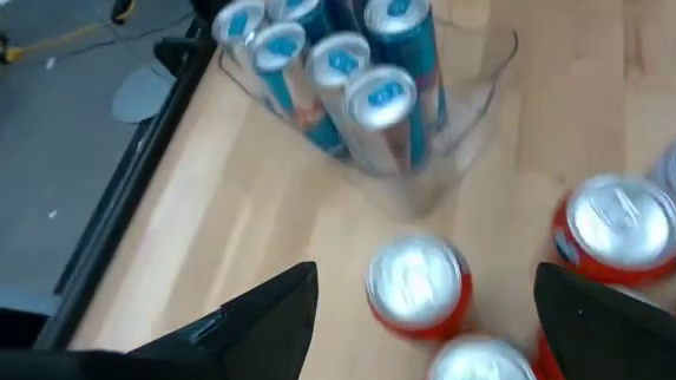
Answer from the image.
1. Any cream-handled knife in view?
no
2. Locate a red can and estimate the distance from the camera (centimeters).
(415,287), 21.3 centimeters
